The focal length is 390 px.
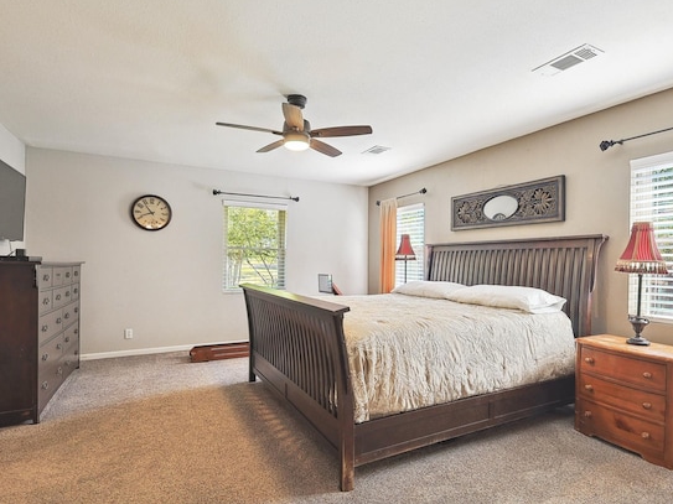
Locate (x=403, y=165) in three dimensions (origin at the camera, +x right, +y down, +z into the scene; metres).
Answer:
(0.91, -1.17, 5.27)

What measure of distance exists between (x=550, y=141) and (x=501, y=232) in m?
1.01

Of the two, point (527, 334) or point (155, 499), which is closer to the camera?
point (155, 499)

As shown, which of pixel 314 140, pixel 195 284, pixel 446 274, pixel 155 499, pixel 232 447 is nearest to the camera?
pixel 155 499

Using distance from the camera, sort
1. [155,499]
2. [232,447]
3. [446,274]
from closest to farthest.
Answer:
[155,499]
[232,447]
[446,274]

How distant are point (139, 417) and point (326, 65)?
2.95 metres

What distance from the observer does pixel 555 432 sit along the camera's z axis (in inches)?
108

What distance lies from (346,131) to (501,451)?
2.51 m

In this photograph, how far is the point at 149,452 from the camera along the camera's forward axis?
2.58m

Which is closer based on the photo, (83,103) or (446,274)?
(83,103)

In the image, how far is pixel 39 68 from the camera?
9.05 ft

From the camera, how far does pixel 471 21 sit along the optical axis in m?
2.07

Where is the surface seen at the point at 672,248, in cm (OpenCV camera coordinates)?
(242, -3, 272)

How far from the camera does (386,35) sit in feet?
7.31

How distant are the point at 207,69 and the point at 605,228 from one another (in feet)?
10.8

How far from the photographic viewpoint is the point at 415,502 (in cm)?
200

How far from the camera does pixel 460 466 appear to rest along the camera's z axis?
7.66ft

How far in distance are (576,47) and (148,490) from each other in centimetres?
349

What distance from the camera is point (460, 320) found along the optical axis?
8.75ft

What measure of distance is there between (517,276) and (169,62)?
3.39 metres

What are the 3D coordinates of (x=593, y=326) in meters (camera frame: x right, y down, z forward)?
(2.15, 0.62, 3.20)

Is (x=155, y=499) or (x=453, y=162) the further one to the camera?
(x=453, y=162)

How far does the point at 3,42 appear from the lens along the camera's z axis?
2.42 meters
